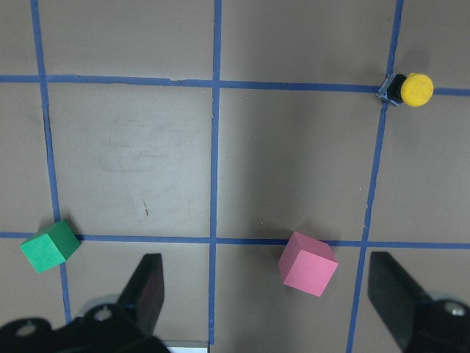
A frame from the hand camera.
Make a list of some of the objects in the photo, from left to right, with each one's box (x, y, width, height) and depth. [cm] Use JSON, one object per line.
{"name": "green cube", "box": [20, 220, 60, 53], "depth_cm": 47.8}
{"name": "pink cube", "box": [278, 232, 61, 64], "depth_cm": 48.1}

